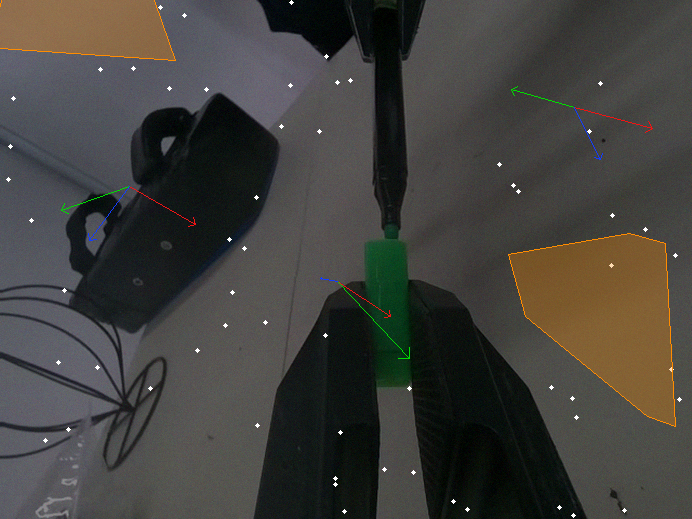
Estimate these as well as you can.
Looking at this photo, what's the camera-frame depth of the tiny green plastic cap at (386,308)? The depth of the tiny green plastic cap at (386,308) is 3.6 inches.
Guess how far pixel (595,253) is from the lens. The camera depth at pixel (595,253) is 6.1 inches.
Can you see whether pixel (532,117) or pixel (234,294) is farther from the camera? In this photo, of pixel (532,117) and pixel (234,294), the more distant one is pixel (234,294).
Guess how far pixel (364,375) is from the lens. Seen from the camera, pixel (364,375) lies at a depth of 2.6 inches.
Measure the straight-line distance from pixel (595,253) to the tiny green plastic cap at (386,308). Between pixel (595,253) and the tiny green plastic cap at (386,308), the distance is 4.1 inches.
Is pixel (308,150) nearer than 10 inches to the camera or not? No
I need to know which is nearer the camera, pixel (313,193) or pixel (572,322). Between pixel (572,322) and pixel (313,193), the nearer to the camera turns out to be pixel (572,322).
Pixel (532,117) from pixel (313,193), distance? The estimated distance from pixel (313,193) to pixel (532,117) is 9.3 inches.
